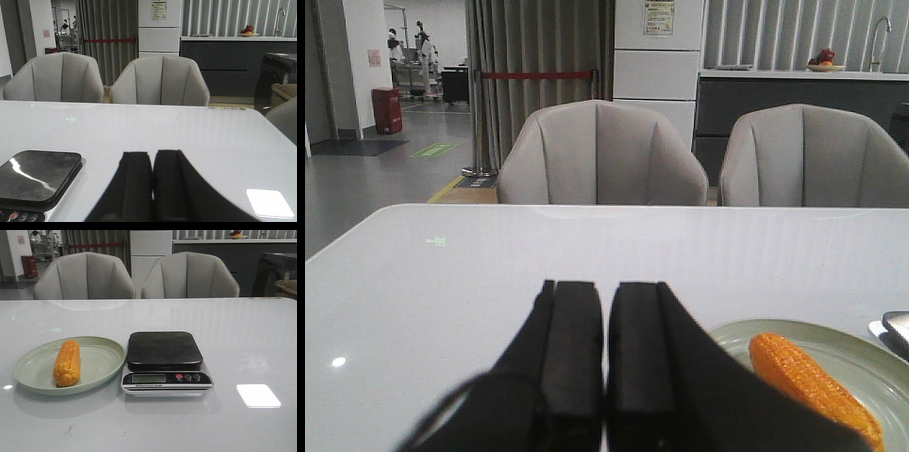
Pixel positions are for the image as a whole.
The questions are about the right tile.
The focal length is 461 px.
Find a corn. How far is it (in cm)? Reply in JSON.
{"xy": [810, 381], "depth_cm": 34.3}
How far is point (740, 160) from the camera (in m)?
1.120
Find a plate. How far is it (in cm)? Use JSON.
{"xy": [852, 350], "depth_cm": 42.1}
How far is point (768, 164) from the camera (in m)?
1.170
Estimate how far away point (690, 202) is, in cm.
108.6
